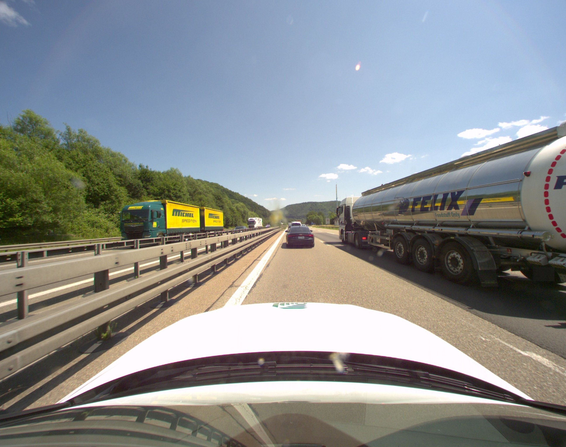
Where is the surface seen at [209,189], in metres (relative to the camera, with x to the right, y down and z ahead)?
(-26.82, -11.43, 73.76)

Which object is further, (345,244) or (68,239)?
(68,239)

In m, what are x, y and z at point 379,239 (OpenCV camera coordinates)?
(4.69, 0.88, 10.71)

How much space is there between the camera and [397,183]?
9.54m

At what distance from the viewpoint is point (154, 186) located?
1724 inches

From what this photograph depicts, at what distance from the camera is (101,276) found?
2832 millimetres

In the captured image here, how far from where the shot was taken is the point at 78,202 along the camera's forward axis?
22208 mm

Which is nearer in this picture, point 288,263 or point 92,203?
point 288,263

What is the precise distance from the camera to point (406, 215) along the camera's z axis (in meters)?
7.82

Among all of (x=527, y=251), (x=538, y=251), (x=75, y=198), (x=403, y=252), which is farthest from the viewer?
(x=75, y=198)

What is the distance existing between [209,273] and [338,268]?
4.24 metres

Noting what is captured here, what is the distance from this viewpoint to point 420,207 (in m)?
6.92

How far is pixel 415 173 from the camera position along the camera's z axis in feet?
27.1

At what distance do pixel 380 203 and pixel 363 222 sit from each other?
117 inches

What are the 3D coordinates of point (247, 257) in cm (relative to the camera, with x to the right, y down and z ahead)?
(-184, 162, 978)

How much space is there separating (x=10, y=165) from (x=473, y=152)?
31000mm

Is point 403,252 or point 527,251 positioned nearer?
point 527,251

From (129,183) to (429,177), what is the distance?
44.9 metres

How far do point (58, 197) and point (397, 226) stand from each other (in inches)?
1134

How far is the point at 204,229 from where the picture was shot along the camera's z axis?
28.5 metres

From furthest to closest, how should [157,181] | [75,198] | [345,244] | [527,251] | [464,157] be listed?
[157,181]
[75,198]
[345,244]
[464,157]
[527,251]

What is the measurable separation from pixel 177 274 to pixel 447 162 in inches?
312

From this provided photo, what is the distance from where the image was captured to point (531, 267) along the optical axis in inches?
192
